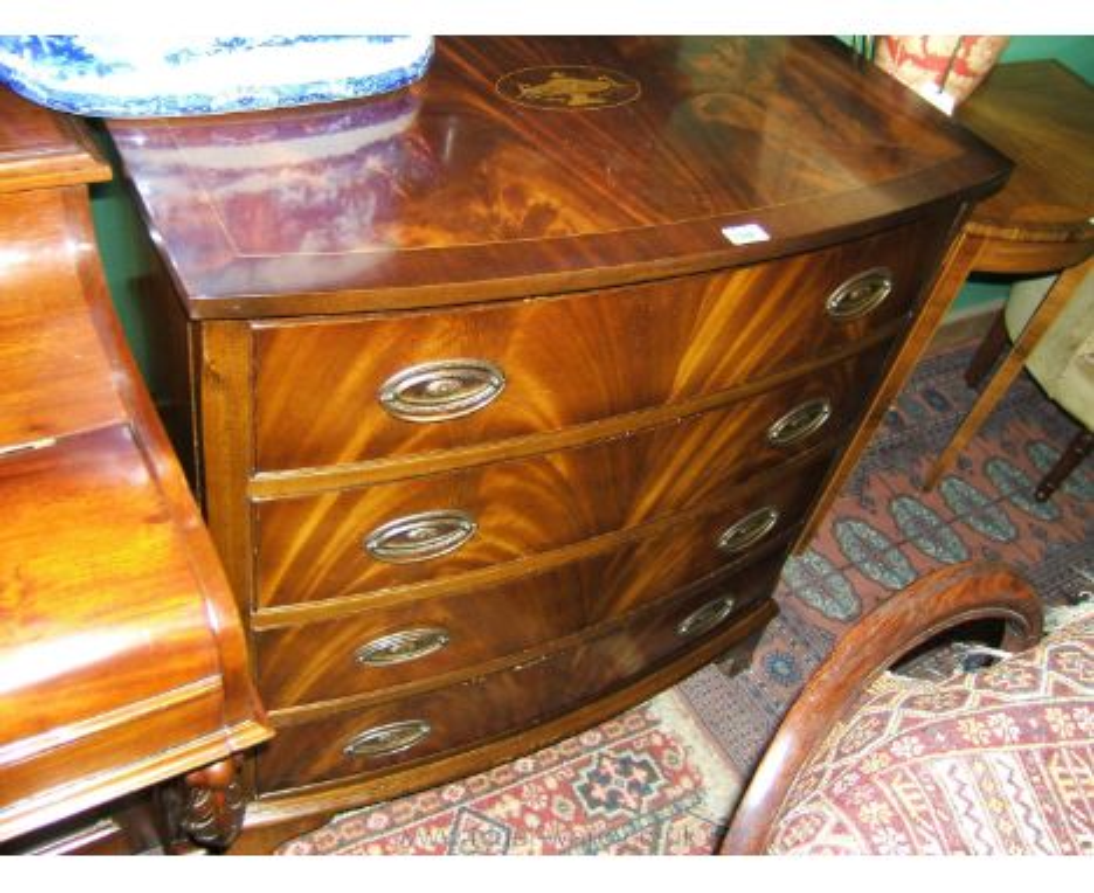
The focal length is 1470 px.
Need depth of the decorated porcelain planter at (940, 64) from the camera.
2.0 metres.
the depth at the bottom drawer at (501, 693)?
1.9 metres.
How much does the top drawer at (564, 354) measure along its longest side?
0.7 metres.
